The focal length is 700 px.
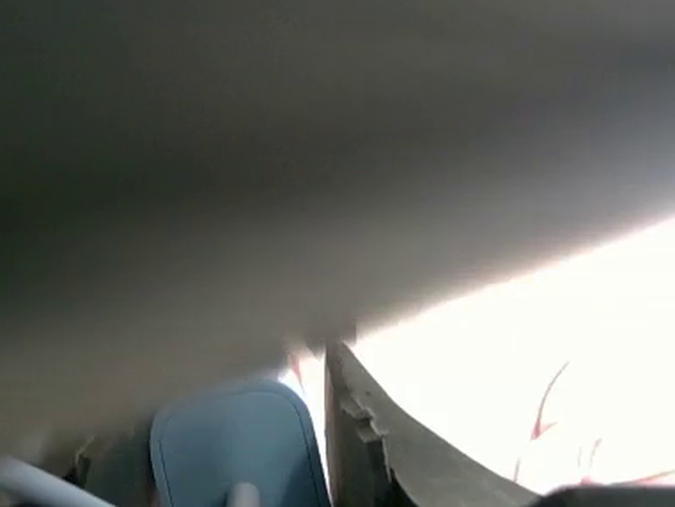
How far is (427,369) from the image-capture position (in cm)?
20.9

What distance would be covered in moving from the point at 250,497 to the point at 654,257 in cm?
18.2

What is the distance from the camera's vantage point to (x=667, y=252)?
24.0cm

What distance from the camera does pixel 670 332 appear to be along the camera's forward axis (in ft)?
0.790

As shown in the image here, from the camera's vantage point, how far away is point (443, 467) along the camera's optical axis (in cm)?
8.3

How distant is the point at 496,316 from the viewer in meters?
0.218

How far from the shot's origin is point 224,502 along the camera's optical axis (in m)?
0.107

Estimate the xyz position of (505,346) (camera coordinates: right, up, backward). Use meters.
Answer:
(0.052, -0.029, -0.218)

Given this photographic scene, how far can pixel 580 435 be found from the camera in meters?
0.228

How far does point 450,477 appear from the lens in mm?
79

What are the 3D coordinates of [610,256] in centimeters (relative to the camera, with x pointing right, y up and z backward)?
(8.8, -0.1, -23.2)

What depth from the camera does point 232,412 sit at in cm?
11.1

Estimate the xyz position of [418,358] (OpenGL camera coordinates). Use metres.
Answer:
(0.024, -0.031, -0.208)

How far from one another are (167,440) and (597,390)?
166 millimetres

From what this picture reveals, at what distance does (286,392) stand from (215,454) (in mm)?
15
